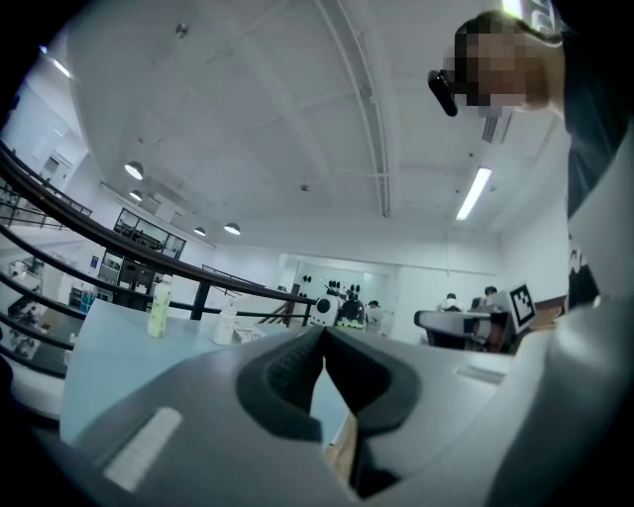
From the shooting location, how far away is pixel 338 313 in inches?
73.84

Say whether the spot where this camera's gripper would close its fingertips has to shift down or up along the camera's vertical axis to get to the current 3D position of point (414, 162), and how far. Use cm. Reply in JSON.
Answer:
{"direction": "up", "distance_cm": 174.1}

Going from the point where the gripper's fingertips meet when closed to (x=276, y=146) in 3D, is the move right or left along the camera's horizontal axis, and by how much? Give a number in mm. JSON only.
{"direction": "left", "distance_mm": 939}

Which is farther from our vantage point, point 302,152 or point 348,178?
point 348,178

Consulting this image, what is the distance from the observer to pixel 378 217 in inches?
154.88

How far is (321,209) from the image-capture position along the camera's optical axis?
15.238 ft

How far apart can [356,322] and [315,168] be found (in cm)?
305.0

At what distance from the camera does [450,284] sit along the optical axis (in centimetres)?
279.1

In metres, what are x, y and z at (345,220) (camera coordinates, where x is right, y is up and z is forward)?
(0.695, 0.966, 4.269)

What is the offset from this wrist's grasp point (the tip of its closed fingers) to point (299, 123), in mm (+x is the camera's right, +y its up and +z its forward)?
(-389, 2325, 1987)

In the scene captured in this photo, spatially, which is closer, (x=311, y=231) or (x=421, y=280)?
(x=421, y=280)

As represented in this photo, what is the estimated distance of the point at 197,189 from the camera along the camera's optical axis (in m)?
4.083

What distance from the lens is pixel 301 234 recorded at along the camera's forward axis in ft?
15.217

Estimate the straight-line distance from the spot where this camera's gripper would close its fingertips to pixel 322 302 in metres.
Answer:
1.849

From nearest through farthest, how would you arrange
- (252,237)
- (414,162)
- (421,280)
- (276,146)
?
(414,162) < (276,146) < (421,280) < (252,237)

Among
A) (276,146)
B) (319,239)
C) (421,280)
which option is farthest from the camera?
(319,239)

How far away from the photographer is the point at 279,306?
12.354 feet

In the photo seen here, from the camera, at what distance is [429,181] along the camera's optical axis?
8.200 ft

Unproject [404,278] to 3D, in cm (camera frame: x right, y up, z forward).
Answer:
(199.9, -61.6, 328.9)

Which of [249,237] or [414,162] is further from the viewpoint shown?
[249,237]

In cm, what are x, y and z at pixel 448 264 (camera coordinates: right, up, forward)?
(297.9, -27.5, 288.1)

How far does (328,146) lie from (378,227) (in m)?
2.390

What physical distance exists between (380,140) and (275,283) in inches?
183.12

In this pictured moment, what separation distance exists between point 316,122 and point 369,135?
93.9 centimetres

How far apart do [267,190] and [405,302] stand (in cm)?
466.9

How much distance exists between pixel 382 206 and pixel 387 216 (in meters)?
0.344

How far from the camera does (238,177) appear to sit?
11.974 feet
